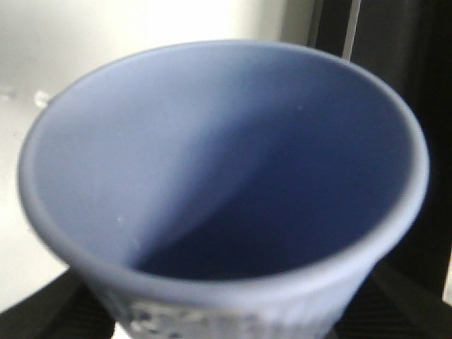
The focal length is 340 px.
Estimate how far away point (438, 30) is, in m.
0.304
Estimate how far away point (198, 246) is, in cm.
14.9
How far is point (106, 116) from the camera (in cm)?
10.2
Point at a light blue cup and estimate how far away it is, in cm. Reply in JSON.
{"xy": [223, 185], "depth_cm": 14.1}
